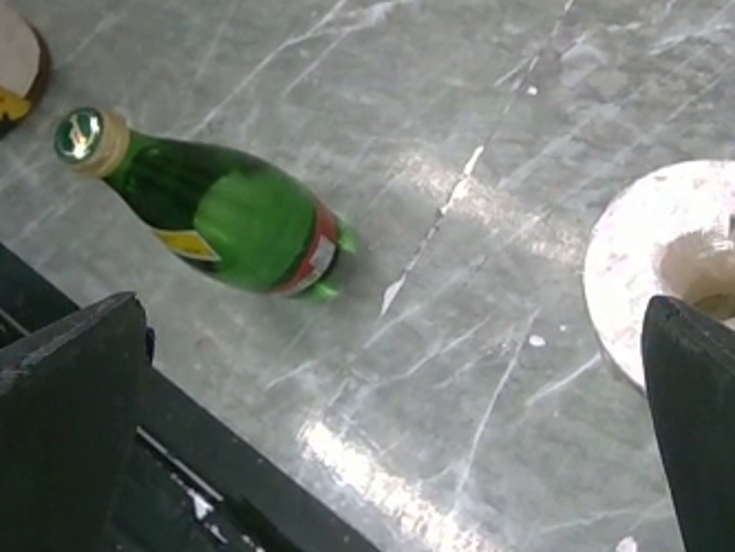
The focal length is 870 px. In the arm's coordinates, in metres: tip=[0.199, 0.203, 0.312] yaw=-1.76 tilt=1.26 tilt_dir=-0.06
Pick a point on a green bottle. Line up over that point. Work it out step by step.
Green bottle: at (226, 213)
Spot straight below the gripper: (657, 454)
Offset right in the image: about -0.175 m
Offset up in the image: about 0.108 m
Image right, in the arm's axes = (cos(yaw), sin(yaw)) = (cos(-1.76), sin(-1.76)) = (-0.188, -0.982)
Image up, in the arm's axes = (-sin(yaw), cos(yaw)) = (0.982, -0.188)
Move = offset right * image right + offset up * image up = -0.175 * (-0.188, -0.982) + 0.108 * (0.982, -0.188) = (0.139, 0.152) m
New position = tip + move = (0.199, 0.203) + (0.139, 0.152) = (0.338, 0.355) m
Distance to move = sqrt(0.139^2 + 0.152^2) = 0.206 m
Lined up already (within 0.02 m)? 0.206 >= 0.02, so no
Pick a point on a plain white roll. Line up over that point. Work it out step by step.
Plain white roll: at (727, 237)
Spot straight below the gripper: (657, 454)
Offset right in the image: about 0.048 m
Offset up in the image: about 0.070 m
Image right, in the arm's axes = (cos(yaw), sin(yaw)) = (cos(-1.76), sin(-1.76)) = (-0.188, -0.982)
Image up, in the arm's axes = (-sin(yaw), cos(yaw)) = (0.982, -0.188)
Move = offset right * image right + offset up * image up = 0.048 * (-0.188, -0.982) + 0.070 * (0.982, -0.188) = (0.060, -0.060) m
New position = tip + move = (0.199, 0.203) + (0.060, -0.060) = (0.259, 0.143) m
Distance to move = sqrt(0.060^2 + (-0.060)^2) = 0.085 m
Lined up already (within 0.02 m)? 0.085 >= 0.02, so no
